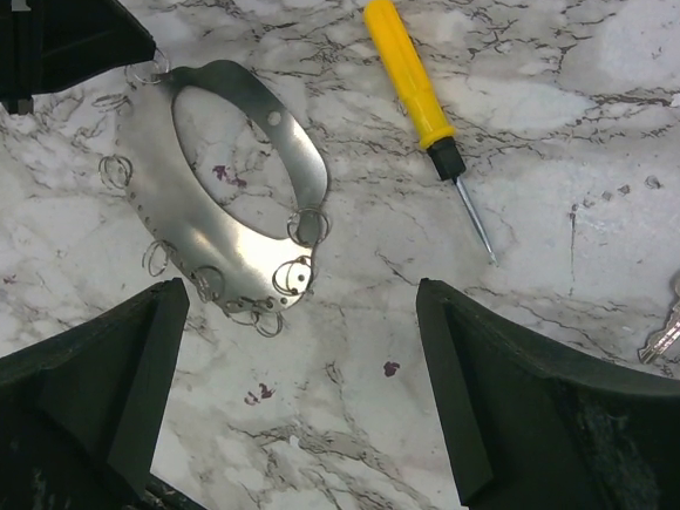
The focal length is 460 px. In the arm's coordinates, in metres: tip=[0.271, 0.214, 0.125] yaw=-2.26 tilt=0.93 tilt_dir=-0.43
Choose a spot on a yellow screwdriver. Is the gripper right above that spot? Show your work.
Yellow screwdriver: pixel (408, 75)
Going straight down, the gripper lands at: (373, 269)
Offset right in the picture ≈ 0.024 m
Offset up in the picture ≈ 0.096 m
Picture right, in the arm's axes = (cos(yaw), sin(yaw)) = (cos(-2.26), sin(-2.26)) = (-0.636, -0.772)
Picture up, in the arm's axes = (-sin(yaw), cos(yaw)) = (0.772, -0.636)
Move = offset right * picture right + offset up * picture up = 0.024 * (-0.636, -0.772) + 0.096 * (0.772, -0.636) = (0.059, -0.080) m
New position = tip + move = (0.271, 0.214) + (0.059, -0.080) = (0.330, 0.134) m
Distance to move = sqrt(0.059^2 + (-0.080)^2) = 0.099 m
Lined up (within 0.02 m)? 0.099 >= 0.02, so no
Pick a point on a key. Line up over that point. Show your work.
Key: pixel (663, 339)
Going straight down, the gripper lands at: (373, 269)
Offset right in the picture ≈ 0.134 m
Offset up in the picture ≈ -0.032 m
Picture right, in the arm's axes = (cos(yaw), sin(yaw)) = (cos(-2.26), sin(-2.26)) = (-0.636, -0.772)
Picture up, in the arm's axes = (-sin(yaw), cos(yaw)) = (0.772, -0.636)
Move = offset right * picture right + offset up * picture up = 0.134 * (-0.636, -0.772) + (-0.032) * (0.772, -0.636) = (-0.110, -0.083) m
New position = tip + move = (0.271, 0.214) + (-0.110, -0.083) = (0.161, 0.131) m
Distance to move = sqrt((-0.110)^2 + (-0.083)^2) = 0.138 m
Lined up to begin with (within 0.02 m)? 0.138 >= 0.02, so no
